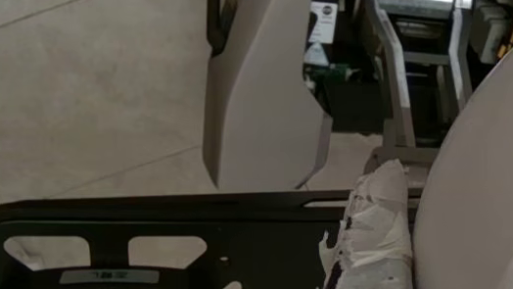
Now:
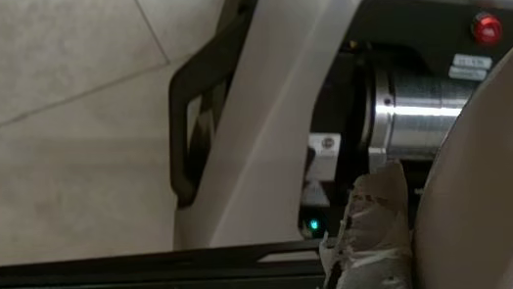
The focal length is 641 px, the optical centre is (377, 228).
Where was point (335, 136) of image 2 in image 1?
[332, 5]
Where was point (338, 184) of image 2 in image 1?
[335, 48]
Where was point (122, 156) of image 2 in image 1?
[166, 34]
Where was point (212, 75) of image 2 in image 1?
out of view
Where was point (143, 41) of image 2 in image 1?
out of view
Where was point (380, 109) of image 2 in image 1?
out of view
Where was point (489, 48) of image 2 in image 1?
out of view
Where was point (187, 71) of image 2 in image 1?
out of view
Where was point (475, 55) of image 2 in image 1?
out of view
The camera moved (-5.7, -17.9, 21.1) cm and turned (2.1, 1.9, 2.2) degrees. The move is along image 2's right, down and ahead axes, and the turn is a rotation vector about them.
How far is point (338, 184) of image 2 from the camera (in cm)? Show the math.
Same point in image 1: (335, 48)
Lens distortion: small
With the camera's turn undone = (335, 48) rotated by (-2.1, -1.9, -2.2) degrees = (308, 75)
Disparity in y = 75 − 184 = -109 px
Pixels from centre = 75 − 228 = -153 px
Depth = (focal length × move down − pixels from centre × move ahead) ÷ disparity = (641 × (-17.9) − (-153) × 21.1) ÷ (-109) = (-11473.9 − (-3228.3)) ÷ (-109) = -8245.6 ÷ (-109) = 75.6 cm
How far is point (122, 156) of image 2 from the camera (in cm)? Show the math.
Same point in image 1: (166, 34)
Lens distortion: small
With the camera's turn undone = (166, 34) rotated by (-2.1, -1.9, -2.2) degrees = (138, 66)
Disparity in y = 66 − 156 = -90 px
Pixels from centre = 66 − 228 = -162 px
Depth = (focal length × move down − pixels from centre × move ahead) ÷ disparity = (641 × (-17.9) − (-162) × 21.1) ÷ (-90) = (-11473.9 − (-3418.2)) ÷ (-90) = -8055.7 ÷ (-90) = 89.5 cm
